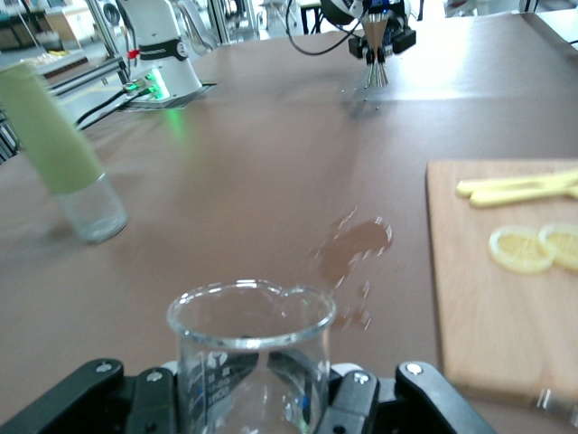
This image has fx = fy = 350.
**Question:** The point at (54, 279) vs the point at (338, 62): is the first one nearer the camera?
**Answer:** yes

**Question:** Where along the depth axis is the point at (507, 206), counting from the camera? Tell me briefly.
**Answer:** The depth is 40.3 centimetres.

**Question:** What's the distance between the point at (527, 291) and the point at (507, 206)? Tell me briefly.
**Answer:** About 12.7 centimetres apart.

